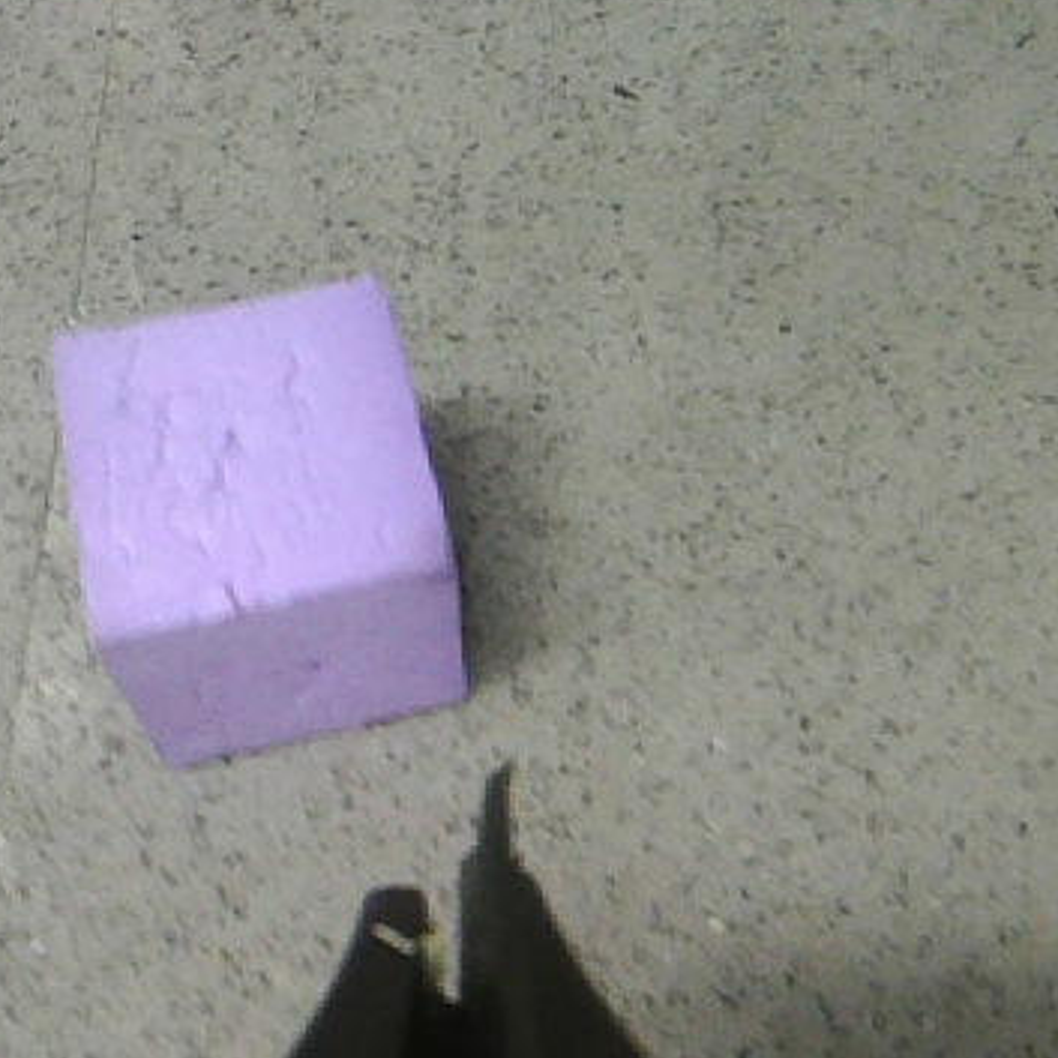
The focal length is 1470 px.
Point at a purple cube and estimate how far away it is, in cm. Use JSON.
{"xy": [268, 558], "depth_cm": 23.2}
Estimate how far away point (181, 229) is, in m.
0.337
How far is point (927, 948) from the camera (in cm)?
25.8
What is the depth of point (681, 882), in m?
0.265
